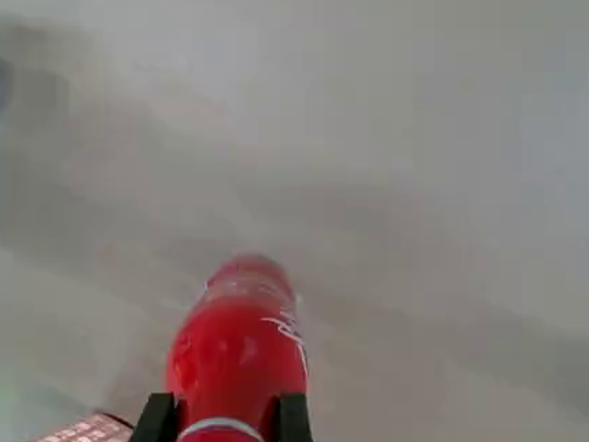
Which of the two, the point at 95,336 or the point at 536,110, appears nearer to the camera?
the point at 536,110

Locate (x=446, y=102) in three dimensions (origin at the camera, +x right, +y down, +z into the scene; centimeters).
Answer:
(12.6, -9.9, 45.1)

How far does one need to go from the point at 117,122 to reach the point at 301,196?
0.224m

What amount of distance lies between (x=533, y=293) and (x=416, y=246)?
9.9cm

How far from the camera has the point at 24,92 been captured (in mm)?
608

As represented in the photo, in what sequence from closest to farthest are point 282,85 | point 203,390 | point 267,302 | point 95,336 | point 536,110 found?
point 203,390 → point 267,302 → point 536,110 → point 282,85 → point 95,336

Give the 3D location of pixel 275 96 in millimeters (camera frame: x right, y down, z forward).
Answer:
(-19, -117, 502)

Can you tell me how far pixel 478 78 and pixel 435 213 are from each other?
114 mm

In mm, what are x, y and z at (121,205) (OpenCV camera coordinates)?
(-191, -17, 574)

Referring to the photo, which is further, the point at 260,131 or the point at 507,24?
the point at 260,131

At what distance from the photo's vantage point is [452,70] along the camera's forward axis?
44.8 cm

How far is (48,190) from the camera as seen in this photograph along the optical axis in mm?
609

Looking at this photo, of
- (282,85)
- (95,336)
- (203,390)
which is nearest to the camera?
(203,390)

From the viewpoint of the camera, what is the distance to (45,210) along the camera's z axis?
61.3cm

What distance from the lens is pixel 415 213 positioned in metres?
0.468

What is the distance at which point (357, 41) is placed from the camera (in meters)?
0.471

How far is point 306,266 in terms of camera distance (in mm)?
506

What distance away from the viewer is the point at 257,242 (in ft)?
1.711

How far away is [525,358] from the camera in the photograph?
448mm

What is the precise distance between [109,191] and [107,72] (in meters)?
0.129

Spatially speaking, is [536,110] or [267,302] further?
[536,110]

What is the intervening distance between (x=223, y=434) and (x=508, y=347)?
0.381 meters

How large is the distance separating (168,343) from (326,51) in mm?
342
